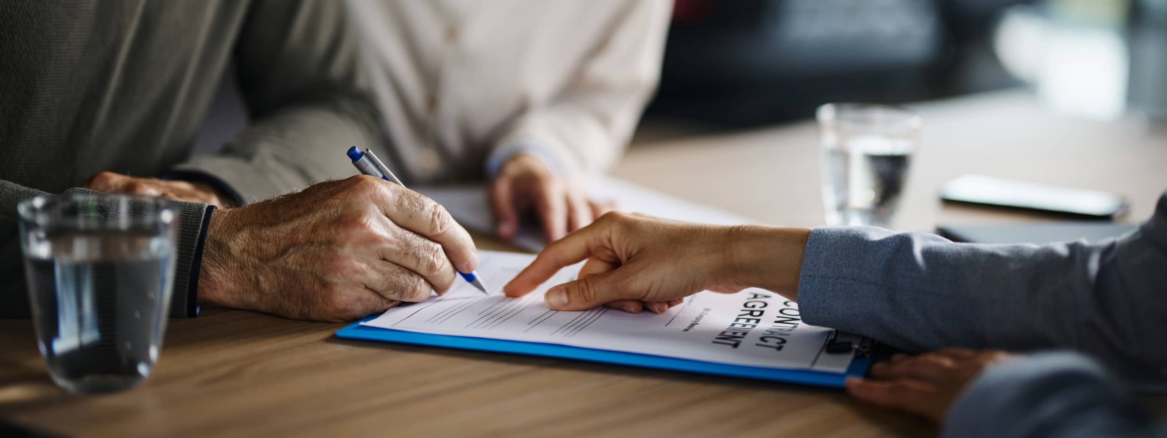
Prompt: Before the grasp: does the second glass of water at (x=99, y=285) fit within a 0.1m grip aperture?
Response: yes

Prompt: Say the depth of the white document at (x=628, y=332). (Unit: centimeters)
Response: about 77.2cm

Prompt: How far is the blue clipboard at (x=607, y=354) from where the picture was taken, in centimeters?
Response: about 73.7cm

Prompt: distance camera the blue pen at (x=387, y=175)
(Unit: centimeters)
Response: about 83.5cm

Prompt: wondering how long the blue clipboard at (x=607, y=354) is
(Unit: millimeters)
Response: about 287mm

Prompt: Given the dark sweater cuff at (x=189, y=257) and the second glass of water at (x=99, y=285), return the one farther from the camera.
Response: the dark sweater cuff

